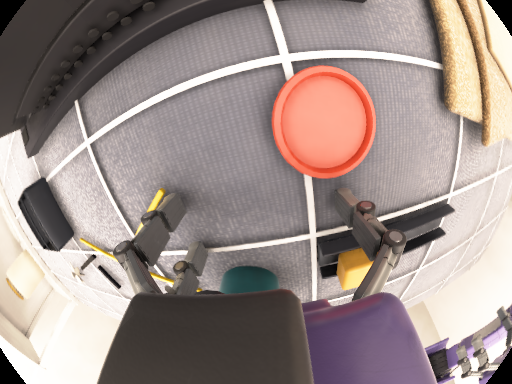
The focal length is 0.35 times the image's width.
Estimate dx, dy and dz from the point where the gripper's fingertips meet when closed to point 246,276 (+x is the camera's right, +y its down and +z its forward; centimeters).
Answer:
(-1.5, 7.0, 2.4)

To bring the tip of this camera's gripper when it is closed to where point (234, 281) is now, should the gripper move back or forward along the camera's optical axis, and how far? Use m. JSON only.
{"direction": "forward", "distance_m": 0.021}

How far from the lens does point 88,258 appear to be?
0.219 m

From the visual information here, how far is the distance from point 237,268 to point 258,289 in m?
0.038

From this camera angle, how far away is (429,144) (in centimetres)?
11.6

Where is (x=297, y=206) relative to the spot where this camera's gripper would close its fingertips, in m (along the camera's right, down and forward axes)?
(0.031, -0.007, 0.001)

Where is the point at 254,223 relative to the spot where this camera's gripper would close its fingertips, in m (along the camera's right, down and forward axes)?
(-0.007, 0.009, 0.011)

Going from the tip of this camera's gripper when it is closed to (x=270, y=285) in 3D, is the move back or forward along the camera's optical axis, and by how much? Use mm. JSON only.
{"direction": "forward", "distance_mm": 22}

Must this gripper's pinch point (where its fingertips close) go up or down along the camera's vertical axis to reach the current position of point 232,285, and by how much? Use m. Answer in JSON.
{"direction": "down", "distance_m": 0.078}

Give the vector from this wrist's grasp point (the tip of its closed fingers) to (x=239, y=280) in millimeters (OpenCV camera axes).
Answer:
(-22, 73, 20)

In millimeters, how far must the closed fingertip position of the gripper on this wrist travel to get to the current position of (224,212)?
34

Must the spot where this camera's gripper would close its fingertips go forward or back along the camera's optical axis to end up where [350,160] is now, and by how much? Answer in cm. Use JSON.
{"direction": "back", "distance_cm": 2.9}

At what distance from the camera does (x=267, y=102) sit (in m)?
0.116

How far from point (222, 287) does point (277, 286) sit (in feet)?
0.203

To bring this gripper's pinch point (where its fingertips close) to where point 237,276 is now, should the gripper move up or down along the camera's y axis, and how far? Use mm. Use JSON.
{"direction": "down", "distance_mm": 71}

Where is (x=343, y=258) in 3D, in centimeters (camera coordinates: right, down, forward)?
(7.9, 6.0, 14.2)

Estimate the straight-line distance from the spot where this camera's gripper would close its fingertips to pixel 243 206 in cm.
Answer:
1.8

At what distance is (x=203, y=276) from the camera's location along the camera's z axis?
0.688 feet

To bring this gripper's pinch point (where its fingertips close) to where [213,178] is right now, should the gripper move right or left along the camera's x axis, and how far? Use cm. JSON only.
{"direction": "left", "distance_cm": 4.0}

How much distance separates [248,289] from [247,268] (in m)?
0.029
